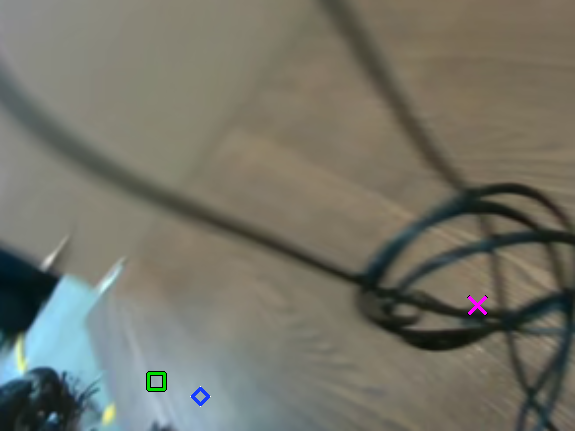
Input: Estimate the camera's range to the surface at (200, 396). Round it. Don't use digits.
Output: seventy centimetres
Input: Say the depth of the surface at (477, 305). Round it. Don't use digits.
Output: forty-eight centimetres
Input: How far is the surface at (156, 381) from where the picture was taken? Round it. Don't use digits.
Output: seventy-eight centimetres
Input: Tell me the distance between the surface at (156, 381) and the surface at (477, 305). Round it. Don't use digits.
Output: forty-six centimetres
